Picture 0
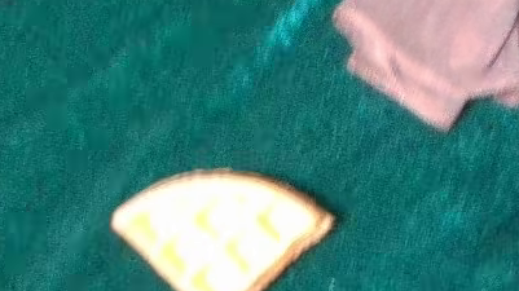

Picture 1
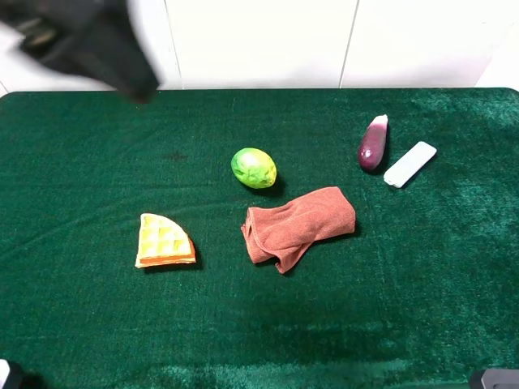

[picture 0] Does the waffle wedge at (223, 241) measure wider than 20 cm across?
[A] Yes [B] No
B

